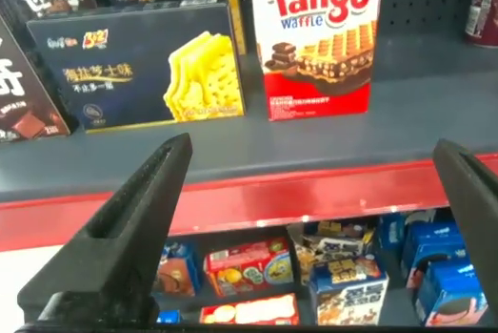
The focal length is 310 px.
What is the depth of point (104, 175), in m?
0.256
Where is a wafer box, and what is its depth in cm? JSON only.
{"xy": [315, 48], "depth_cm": 25.4}
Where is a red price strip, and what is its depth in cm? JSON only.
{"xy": [297, 196], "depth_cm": 25.0}
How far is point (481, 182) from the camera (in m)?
0.099
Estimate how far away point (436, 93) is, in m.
0.322
